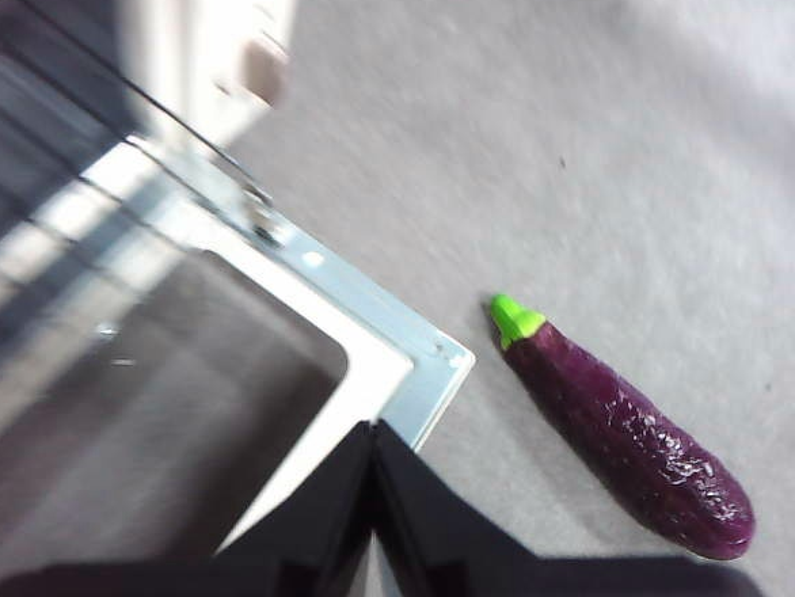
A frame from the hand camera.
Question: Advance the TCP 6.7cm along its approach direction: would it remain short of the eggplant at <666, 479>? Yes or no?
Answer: Yes

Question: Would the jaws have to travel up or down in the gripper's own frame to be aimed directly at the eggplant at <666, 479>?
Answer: Down

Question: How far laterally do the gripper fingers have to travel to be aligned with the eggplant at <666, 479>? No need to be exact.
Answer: 14cm right

